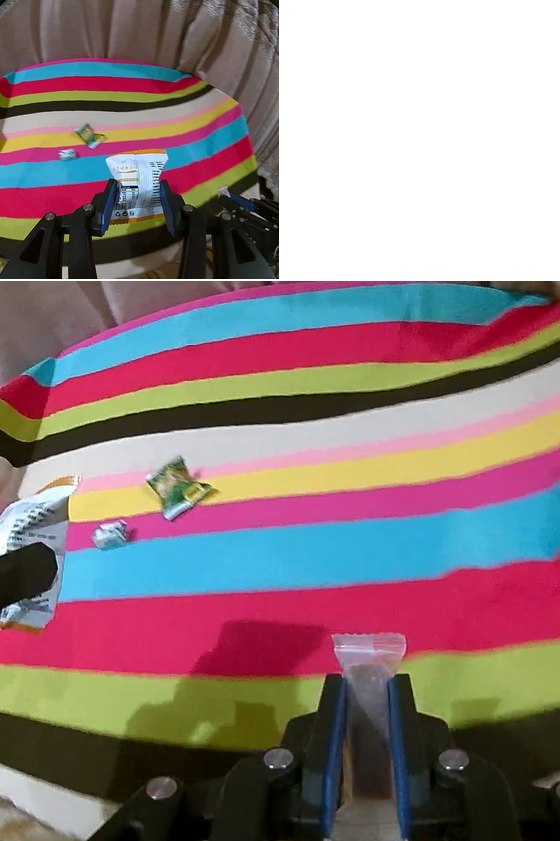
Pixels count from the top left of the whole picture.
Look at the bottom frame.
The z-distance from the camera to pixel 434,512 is 11.2 inches.
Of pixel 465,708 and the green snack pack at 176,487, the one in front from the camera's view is pixel 465,708.
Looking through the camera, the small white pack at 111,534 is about 13.1 inches away.
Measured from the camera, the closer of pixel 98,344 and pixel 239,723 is pixel 239,723.
